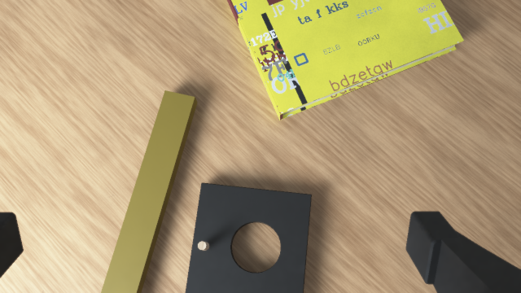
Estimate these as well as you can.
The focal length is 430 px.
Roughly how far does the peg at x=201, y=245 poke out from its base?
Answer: 1.2 cm
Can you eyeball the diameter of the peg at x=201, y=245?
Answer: 0.5 cm
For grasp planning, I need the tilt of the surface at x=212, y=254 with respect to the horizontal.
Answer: 1°
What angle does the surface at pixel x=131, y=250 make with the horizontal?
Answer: 0°
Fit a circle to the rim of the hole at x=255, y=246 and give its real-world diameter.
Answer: 2.8 cm
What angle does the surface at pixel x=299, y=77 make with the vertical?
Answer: 90°
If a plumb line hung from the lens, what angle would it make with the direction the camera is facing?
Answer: 14°
